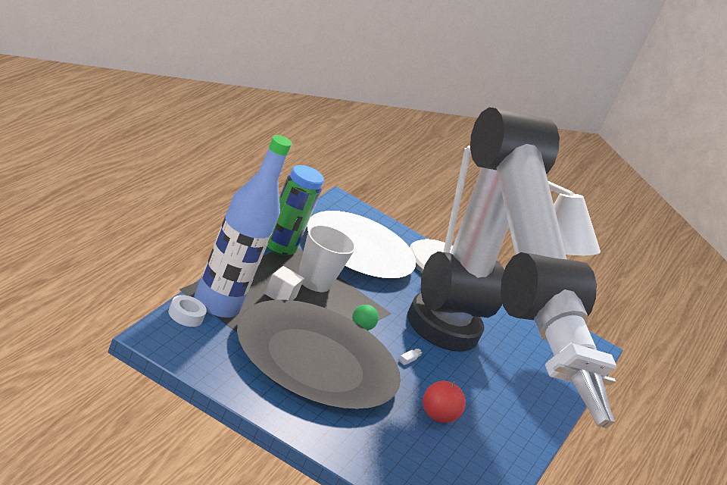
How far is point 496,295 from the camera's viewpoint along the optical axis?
100.58 inches

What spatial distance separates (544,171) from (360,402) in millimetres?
474

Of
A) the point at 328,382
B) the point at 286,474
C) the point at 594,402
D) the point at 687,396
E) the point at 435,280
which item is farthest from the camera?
the point at 687,396

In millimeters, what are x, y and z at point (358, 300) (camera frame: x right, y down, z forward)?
(-8, 97, 2596)

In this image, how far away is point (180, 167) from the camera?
4.806 m

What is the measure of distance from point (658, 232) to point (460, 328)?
3.366 meters

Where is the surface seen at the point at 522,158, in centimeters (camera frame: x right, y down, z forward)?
(25.0, -13.3, 243.3)

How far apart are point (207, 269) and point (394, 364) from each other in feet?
1.085

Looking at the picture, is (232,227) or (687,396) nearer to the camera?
(232,227)

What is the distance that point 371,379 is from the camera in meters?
2.388

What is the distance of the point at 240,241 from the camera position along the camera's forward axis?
2.328 meters

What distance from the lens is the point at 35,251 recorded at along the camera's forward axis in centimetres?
409.4

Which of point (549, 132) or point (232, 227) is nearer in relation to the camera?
point (232, 227)

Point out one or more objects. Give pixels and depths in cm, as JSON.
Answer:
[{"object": "jar", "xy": [295, 208], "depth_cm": 257.8}, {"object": "block", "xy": [284, 285], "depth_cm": 247.8}]

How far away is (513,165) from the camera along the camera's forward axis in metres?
2.430

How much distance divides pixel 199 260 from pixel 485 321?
180.6 centimetres

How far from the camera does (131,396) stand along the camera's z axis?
3716 millimetres

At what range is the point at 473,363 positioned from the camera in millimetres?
2564
